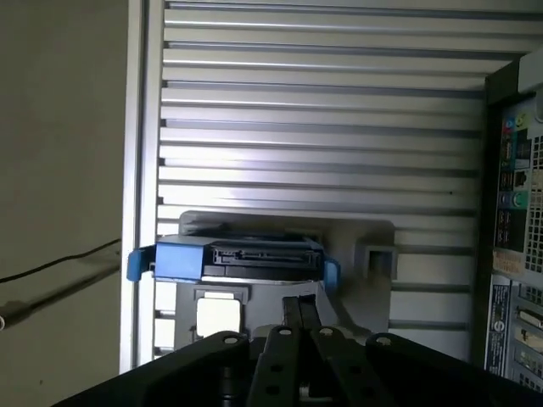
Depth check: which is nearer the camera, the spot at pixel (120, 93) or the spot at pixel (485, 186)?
spot at pixel (485, 186)
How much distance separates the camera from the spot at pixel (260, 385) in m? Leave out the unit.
0.077
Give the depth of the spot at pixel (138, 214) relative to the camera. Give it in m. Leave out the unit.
0.347
